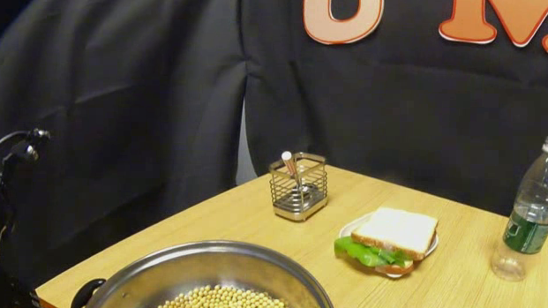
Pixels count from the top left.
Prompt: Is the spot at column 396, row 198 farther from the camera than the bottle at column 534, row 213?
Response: yes

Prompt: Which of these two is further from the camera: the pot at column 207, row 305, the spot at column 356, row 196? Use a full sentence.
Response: Seen from the camera, of the pot at column 207, row 305 and the spot at column 356, row 196 the further one is the spot at column 356, row 196.

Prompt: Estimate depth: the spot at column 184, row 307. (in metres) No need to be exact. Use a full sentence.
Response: Relative to the camera, the spot at column 184, row 307 sits at a depth of 0.27 m.

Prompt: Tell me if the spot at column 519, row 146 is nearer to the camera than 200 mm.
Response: no

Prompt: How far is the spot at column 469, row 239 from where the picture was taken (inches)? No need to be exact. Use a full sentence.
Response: Seen from the camera, the spot at column 469, row 239 lies at a depth of 14 in.

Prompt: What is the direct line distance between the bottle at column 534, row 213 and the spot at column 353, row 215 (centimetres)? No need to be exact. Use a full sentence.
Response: Taking depth into account, the bottle at column 534, row 213 and the spot at column 353, row 215 are 32 cm apart.

